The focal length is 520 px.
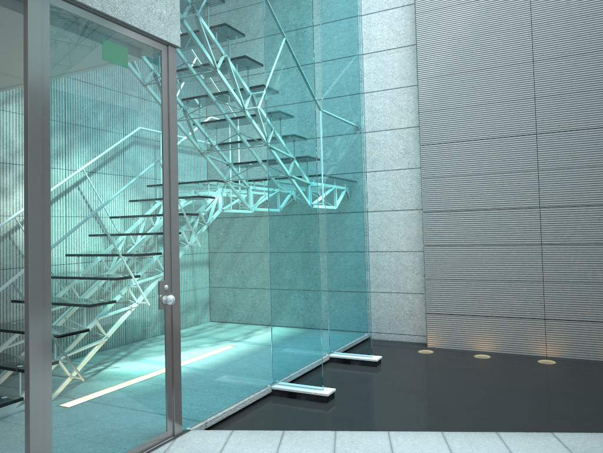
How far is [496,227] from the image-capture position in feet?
14.9

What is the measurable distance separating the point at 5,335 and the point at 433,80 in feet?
13.7

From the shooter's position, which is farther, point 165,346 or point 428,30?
point 428,30

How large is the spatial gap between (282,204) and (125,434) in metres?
1.72

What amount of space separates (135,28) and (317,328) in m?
2.09

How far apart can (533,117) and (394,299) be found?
82.6 inches

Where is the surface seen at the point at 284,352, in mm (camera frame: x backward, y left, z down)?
(-3532, 118, 973)

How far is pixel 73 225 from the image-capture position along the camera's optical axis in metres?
2.20

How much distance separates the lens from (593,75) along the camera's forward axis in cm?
423

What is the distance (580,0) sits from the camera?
428cm

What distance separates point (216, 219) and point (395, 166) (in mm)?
2571

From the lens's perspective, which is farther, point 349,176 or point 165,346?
point 349,176

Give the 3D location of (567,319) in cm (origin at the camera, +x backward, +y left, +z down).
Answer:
(-428, -218, 91)

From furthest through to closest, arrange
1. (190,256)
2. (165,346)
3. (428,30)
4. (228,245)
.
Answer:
(428,30), (228,245), (190,256), (165,346)

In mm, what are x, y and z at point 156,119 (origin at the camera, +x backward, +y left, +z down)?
(-2676, 741, -455)

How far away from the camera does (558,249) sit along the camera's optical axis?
4.32 metres

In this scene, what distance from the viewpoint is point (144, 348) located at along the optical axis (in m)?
2.53

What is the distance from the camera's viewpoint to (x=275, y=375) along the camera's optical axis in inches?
140

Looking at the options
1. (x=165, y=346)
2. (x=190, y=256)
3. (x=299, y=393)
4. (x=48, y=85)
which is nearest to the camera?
(x=48, y=85)

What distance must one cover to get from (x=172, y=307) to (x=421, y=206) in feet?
9.32

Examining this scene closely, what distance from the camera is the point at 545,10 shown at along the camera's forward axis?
441cm

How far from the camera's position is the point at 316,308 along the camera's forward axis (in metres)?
3.43
